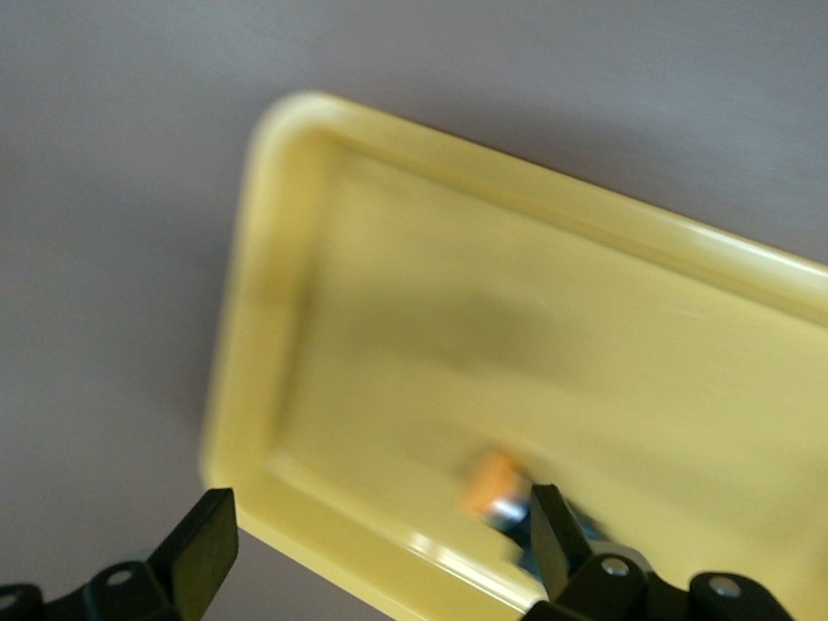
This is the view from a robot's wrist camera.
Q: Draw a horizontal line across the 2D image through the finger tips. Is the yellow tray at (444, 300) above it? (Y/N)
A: Y
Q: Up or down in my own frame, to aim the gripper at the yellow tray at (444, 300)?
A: up
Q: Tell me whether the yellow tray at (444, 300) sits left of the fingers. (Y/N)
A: N
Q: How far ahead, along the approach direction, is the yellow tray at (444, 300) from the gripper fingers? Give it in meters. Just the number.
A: 0.094
